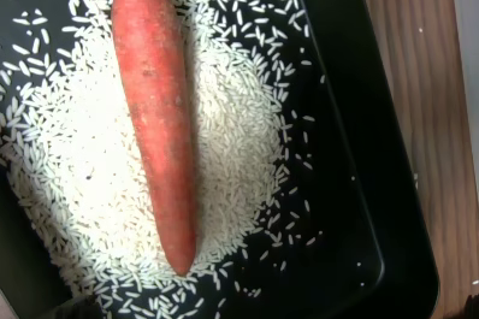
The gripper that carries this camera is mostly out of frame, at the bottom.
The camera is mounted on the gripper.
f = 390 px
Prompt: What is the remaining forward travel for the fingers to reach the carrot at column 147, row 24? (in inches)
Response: 3.8 inches.

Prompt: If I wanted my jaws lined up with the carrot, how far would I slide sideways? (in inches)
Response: 2.1 inches to the left.

